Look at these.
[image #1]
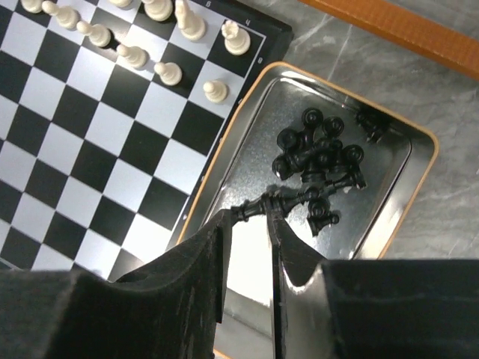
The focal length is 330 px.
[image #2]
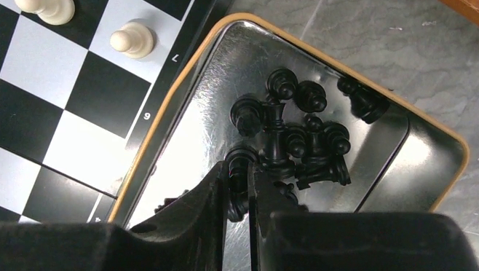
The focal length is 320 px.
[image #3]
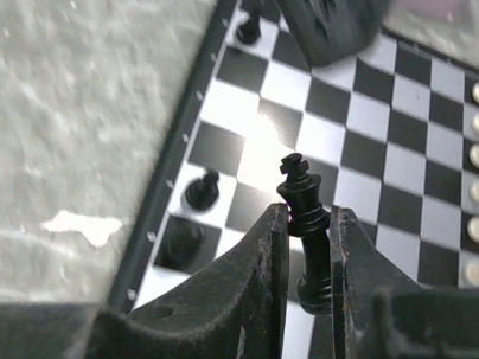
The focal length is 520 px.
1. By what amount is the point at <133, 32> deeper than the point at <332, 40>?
About 26.7 cm.
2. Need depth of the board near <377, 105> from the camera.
About 36.4 cm.
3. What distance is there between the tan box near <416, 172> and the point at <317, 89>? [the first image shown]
About 9.0 cm.
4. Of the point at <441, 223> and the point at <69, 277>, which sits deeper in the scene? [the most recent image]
The point at <441, 223>.
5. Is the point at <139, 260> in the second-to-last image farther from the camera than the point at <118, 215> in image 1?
No.
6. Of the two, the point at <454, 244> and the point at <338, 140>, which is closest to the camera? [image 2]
The point at <454, 244>.
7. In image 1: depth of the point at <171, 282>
About 6.9 cm.
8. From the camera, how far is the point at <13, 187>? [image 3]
About 30.2 cm.
